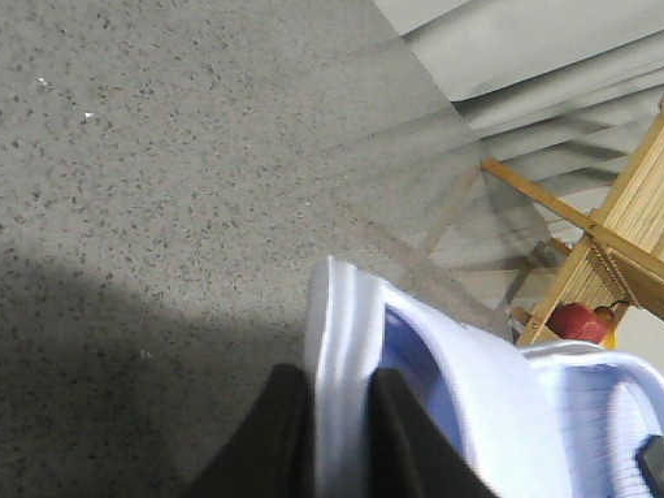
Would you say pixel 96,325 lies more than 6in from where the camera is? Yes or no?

Yes

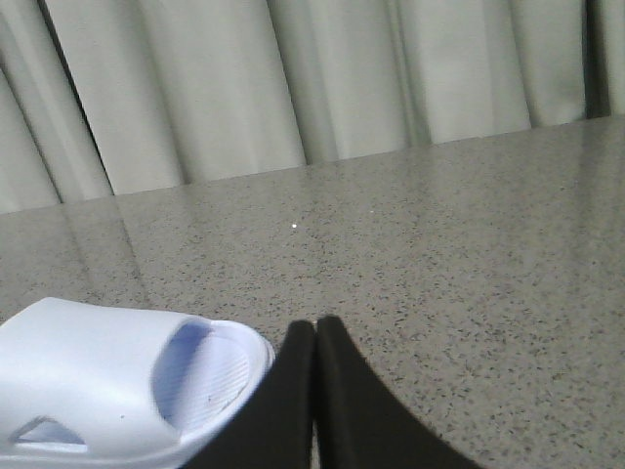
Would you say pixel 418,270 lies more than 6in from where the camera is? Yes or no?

Yes

